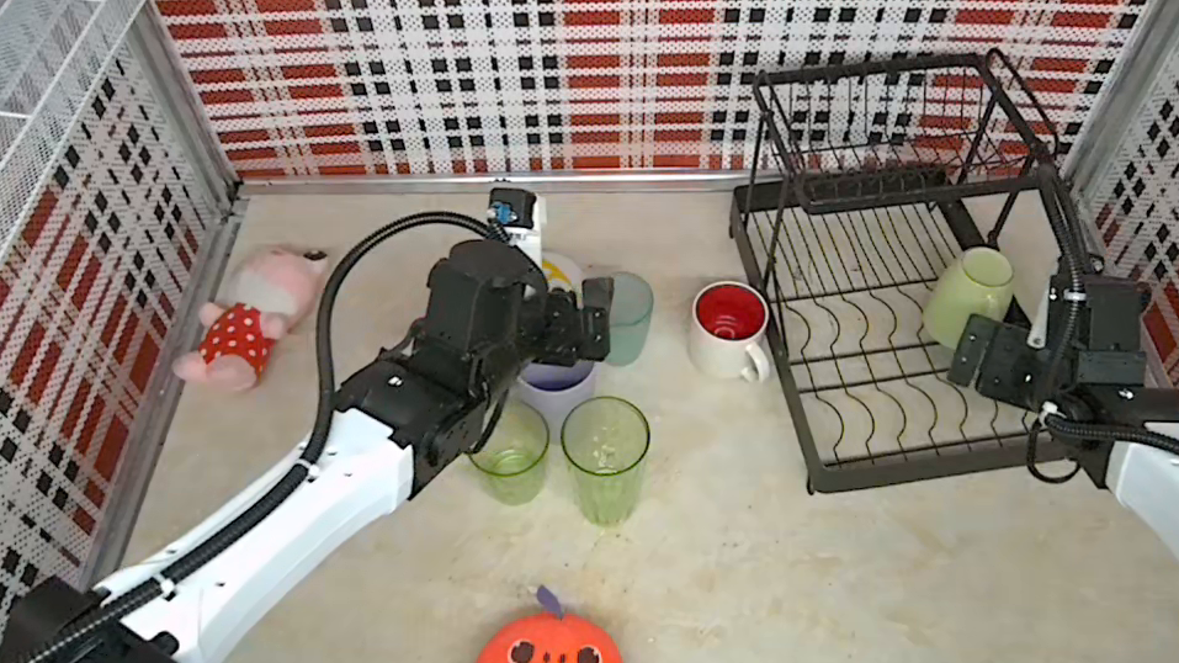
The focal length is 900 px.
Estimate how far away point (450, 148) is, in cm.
126.6
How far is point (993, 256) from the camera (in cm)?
98.8
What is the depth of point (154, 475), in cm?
97.4
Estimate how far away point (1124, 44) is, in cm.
111.0
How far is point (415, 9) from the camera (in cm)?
107.7
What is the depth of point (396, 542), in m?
0.91
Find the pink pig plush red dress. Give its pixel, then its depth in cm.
(240, 333), 100.3 cm
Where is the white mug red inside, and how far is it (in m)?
(731, 319), 1.066 m
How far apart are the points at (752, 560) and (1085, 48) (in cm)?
75.1
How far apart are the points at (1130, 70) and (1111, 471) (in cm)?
69.4
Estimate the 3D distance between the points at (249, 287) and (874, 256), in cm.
74.8
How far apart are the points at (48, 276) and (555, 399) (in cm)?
52.3
